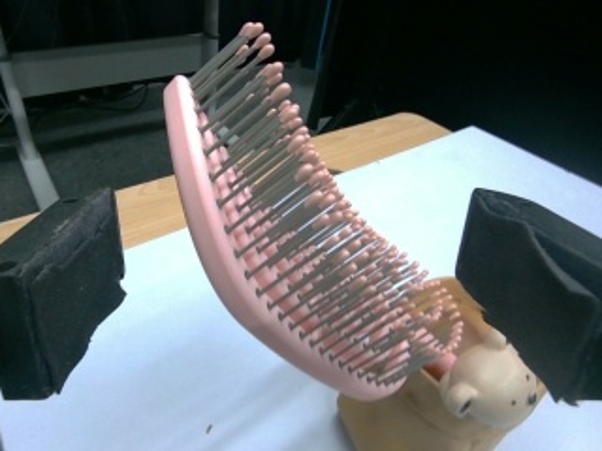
In this photo, does point (495,186) lie less than 300 millimetres from the point the shot was taken from?
No.
Okay, point (91,117) versus point (205,158): which one's closer to the camera?
point (205,158)
Give the pixel coordinates of a pink hairbrush.
(288,247)
